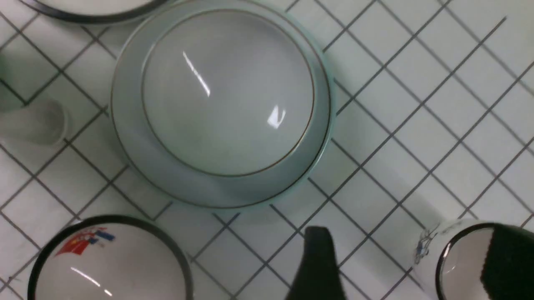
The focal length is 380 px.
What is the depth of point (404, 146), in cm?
33.5
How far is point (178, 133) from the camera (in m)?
0.306
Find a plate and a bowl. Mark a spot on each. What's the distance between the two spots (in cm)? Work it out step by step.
Plate: at (175, 183), depth ≈ 30.6 cm
Bowl: at (227, 91), depth ≈ 31.5 cm
Difference in the image plane ≈ 8.7 cm
Depth difference = 31.5 - 30.6 = 0.9 cm
Distance = √(difference in the image plane² + depth difference²) = √(8.7² + 0.9²) = 8.7 cm
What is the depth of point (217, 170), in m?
0.279
